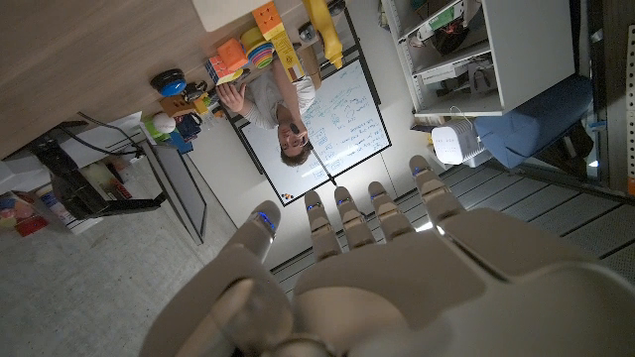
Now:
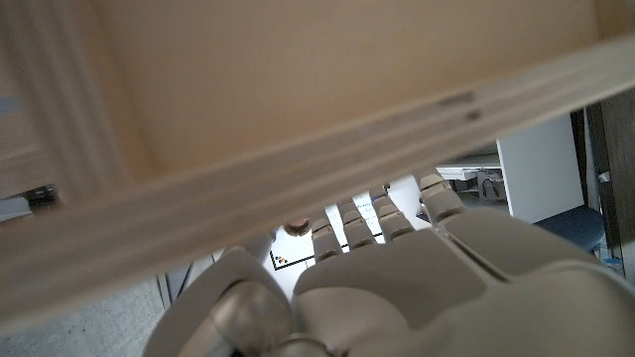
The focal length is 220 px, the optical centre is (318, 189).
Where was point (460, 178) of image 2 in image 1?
[451, 76]
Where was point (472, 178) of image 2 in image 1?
[463, 74]
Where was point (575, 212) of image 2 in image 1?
[566, 84]
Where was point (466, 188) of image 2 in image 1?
[458, 86]
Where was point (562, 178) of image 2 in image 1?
[553, 49]
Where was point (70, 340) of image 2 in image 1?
[123, 285]
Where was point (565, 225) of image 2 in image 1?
[555, 98]
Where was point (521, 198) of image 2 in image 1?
[511, 80]
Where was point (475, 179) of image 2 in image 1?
[466, 74]
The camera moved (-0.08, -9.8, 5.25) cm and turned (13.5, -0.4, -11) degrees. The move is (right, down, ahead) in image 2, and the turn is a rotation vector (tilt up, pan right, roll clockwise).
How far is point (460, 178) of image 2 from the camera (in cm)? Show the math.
In image 1: (451, 76)
Lens distortion: small, but non-square pixels can throw off triangulation
Depth ≈ 174.7 cm
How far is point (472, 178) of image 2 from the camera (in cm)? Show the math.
In image 1: (463, 74)
Lens distortion: small, but non-square pixels can throw off triangulation
Depth ≈ 172.3 cm
